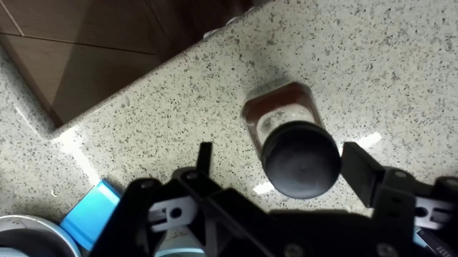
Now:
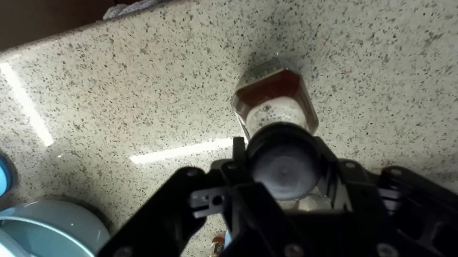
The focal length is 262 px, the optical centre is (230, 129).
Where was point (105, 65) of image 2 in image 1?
[232, 69]
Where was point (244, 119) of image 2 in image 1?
moved
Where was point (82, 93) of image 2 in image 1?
[211, 105]
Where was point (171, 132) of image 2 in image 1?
hidden
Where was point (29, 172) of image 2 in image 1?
hidden
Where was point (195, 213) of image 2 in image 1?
on the gripper
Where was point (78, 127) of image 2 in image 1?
hidden
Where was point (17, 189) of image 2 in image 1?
hidden
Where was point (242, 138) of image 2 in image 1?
moved
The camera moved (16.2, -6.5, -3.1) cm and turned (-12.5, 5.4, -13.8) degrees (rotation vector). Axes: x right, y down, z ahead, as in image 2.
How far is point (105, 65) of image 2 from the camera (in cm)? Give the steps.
Match in image 1: (232, 69)
Lens distortion: small
Corrected for the turn = (232, 69) rotated by (12.5, -5.4, 13.8) degrees = (229, 4)
Disparity in x = 229 - 105 = 124 px
Pixels from centre = 229 - 230 = -1 px
Depth = (focal length * move right - pixels from centre * move ahead) / disparity = (262 * 16.2 - (-1) * (-3.1)) / 124 = (4244.4 - 3.1) / 124 = 4241.3 / 124 = 34.2 cm
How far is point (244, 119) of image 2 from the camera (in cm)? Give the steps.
Match in image 1: it moved, so can't triangulate
Depth ≈ 20.8 cm
